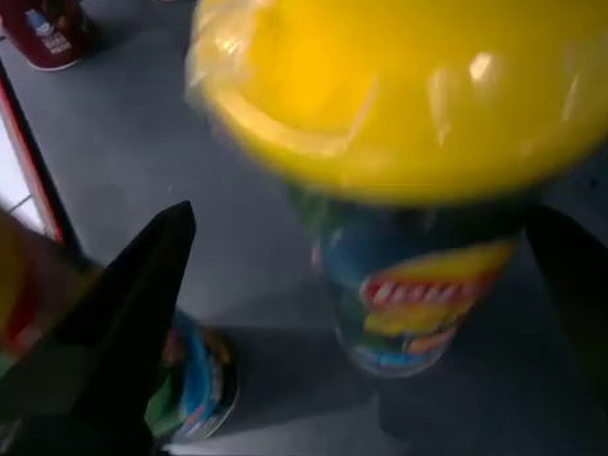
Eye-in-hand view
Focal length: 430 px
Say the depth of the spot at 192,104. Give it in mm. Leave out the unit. 345
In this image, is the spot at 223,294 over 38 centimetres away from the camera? no
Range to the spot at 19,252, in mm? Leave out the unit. 109
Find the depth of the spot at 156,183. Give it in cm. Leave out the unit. 31.5
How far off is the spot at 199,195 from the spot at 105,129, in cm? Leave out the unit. 10.7
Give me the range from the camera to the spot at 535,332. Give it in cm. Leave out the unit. 22.8
